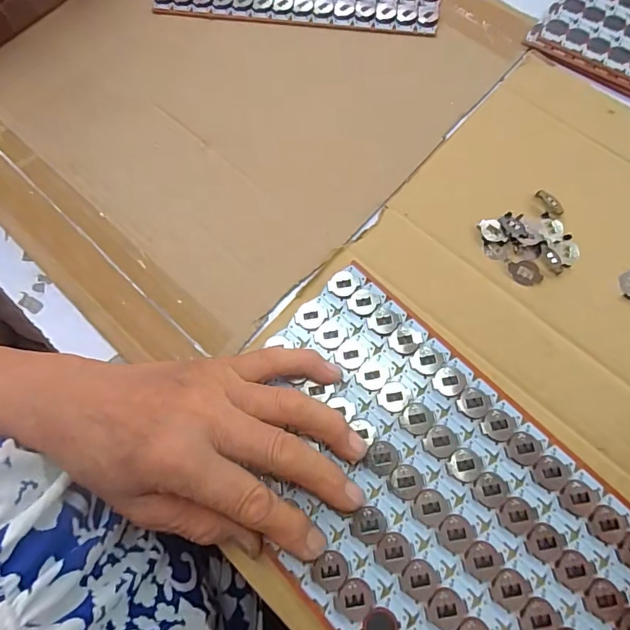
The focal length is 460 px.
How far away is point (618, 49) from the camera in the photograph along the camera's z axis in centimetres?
33.3

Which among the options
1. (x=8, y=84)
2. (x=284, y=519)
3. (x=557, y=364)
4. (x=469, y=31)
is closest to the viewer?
(x=284, y=519)

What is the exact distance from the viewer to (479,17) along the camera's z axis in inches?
13.95

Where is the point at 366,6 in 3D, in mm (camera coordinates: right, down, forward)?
(45, -268, 371)

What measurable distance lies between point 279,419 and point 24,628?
133mm

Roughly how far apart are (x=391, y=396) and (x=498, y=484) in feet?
0.246

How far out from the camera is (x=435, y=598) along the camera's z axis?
9.85 inches

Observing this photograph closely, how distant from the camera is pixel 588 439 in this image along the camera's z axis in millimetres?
264

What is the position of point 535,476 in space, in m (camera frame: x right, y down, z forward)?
(0.124, 0.089, 0.258)

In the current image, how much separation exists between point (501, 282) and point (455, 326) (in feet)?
0.147

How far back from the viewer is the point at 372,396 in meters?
0.284

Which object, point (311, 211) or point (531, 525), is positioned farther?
point (311, 211)

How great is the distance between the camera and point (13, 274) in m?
0.341

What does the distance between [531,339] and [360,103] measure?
0.253 m

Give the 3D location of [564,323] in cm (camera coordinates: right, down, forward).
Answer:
(16.1, 0.5, 28.6)

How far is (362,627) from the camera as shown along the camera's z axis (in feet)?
0.832

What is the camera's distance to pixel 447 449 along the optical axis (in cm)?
26.9

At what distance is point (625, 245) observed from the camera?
0.289 m

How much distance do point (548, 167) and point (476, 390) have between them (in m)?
0.172

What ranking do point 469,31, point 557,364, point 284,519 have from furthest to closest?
point 469,31
point 557,364
point 284,519

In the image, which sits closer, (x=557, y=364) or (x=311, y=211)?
(x=557, y=364)

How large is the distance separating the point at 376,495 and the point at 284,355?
94 millimetres

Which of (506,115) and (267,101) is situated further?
(267,101)
